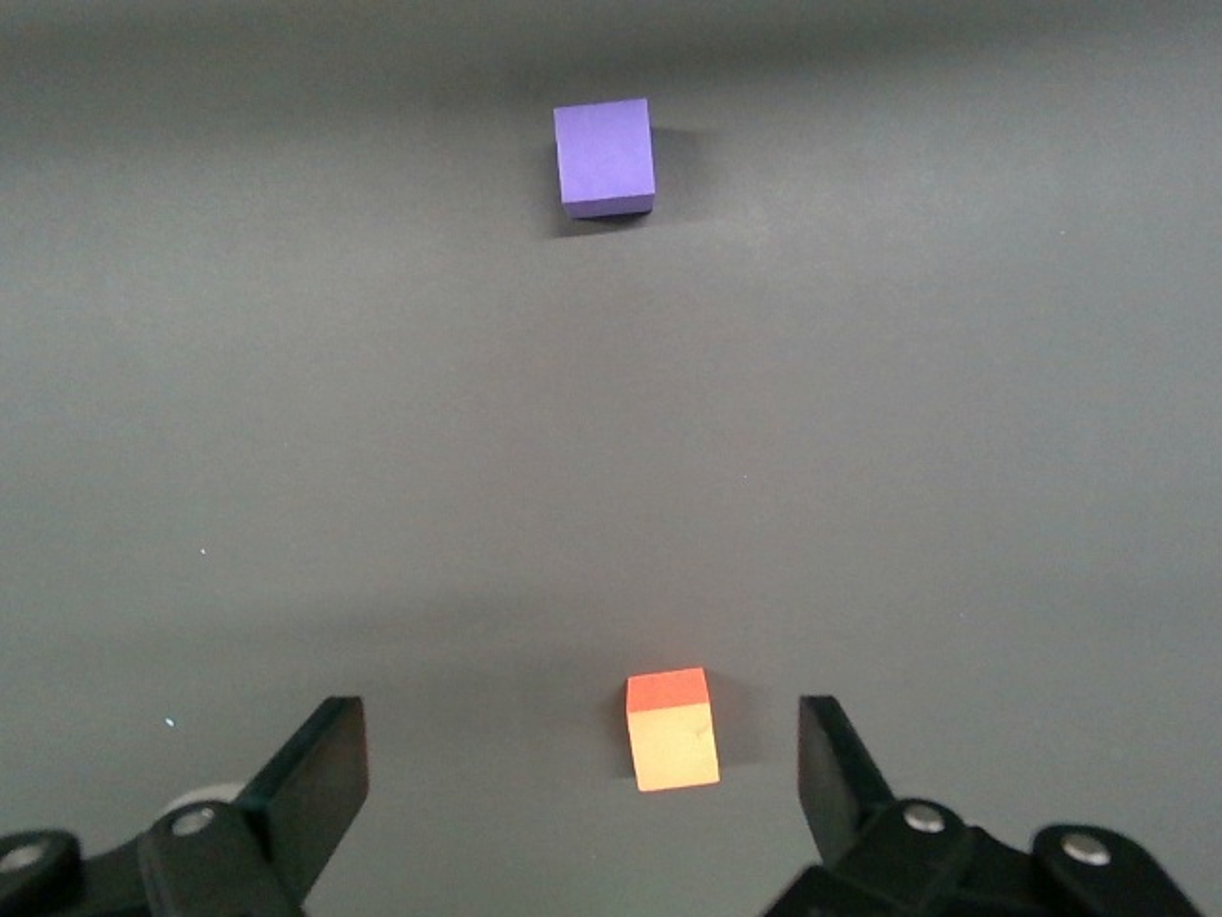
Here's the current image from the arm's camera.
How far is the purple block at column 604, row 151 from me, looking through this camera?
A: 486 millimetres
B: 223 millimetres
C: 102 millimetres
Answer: A
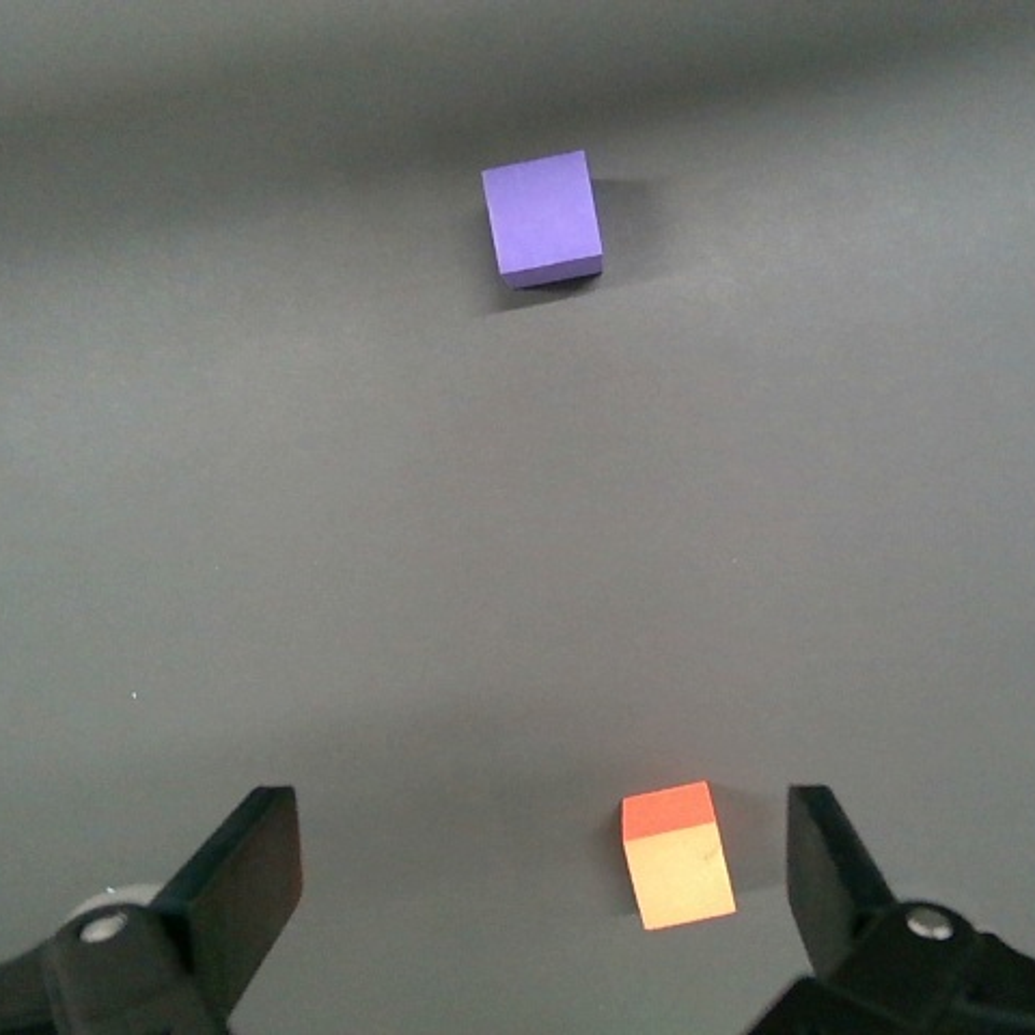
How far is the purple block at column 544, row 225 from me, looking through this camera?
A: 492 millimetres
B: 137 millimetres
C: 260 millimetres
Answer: A
